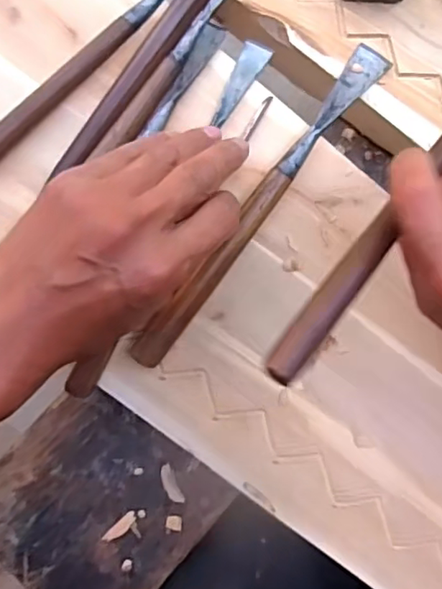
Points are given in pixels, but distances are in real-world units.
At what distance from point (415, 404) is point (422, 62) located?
22.7cm

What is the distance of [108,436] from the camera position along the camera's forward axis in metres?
0.46

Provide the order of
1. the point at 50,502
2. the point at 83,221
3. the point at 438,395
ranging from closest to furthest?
the point at 83,221 → the point at 438,395 → the point at 50,502

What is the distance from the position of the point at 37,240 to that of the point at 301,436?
0.20 metres

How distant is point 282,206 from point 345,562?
224 millimetres

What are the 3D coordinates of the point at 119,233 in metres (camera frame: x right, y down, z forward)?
(-0.047, -0.030, 0.282)

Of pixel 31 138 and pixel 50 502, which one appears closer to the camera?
pixel 31 138

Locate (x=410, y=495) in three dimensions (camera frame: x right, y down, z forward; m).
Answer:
(0.120, 0.124, 0.366)

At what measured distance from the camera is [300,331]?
0.25m

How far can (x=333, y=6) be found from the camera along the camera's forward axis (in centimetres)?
36.5

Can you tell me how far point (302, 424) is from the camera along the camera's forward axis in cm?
37.4

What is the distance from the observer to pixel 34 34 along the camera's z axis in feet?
1.31

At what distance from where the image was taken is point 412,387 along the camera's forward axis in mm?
364

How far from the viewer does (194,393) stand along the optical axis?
383 mm

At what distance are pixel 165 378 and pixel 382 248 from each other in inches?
6.98

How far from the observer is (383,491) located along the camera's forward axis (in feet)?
1.21

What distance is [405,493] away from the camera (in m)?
0.37

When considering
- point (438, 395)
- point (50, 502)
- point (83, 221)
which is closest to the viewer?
point (83, 221)

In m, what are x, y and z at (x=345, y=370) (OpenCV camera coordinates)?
(0.081, 0.048, 0.370)

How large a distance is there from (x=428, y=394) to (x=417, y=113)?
18.4cm

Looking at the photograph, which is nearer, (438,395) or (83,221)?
(83,221)

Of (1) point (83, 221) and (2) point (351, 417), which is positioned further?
(2) point (351, 417)

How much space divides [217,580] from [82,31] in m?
0.40
